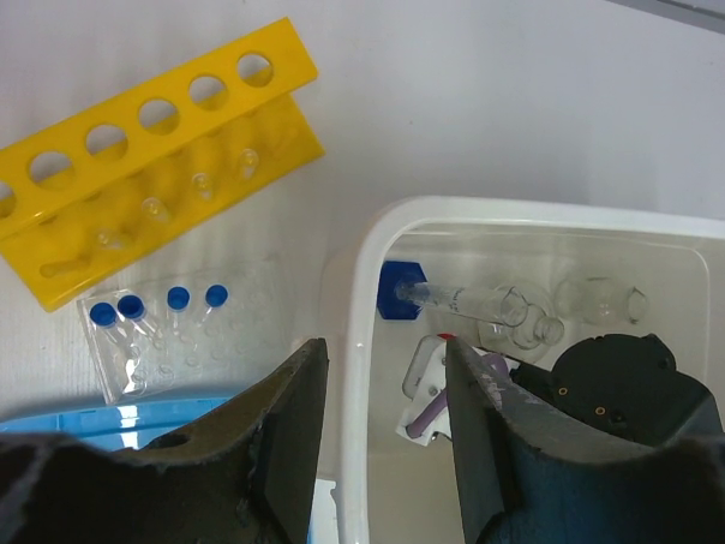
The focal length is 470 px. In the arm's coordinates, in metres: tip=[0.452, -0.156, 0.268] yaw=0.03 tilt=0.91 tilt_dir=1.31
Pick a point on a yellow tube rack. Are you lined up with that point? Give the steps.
Yellow tube rack: at (100, 189)
Where the gripper would land if lowered vertically: (281, 304)
Error right in the image ≈ -0.112 m
Error up in the image ≈ 0.073 m
Image right, in the arm's axes = (cos(yaw), sin(yaw)) = (cos(0.03), sin(0.03)) = (1.000, 0.030)
Image up, in the arm's axes = (-sin(yaw), cos(yaw)) = (-0.030, 1.000)
Move = error right × image right + error up × image up = -0.112 × (1.000, 0.030) + 0.073 × (-0.030, 1.000) = (-0.114, 0.070) m
Target = tip + move = (0.452, -0.156) + (-0.114, 0.070) = (0.338, -0.086) m
Distance to move = √((-0.114)² + 0.070²) = 0.134 m
Lined up (within 0.02 m)? 0.134 ≥ 0.02, so no
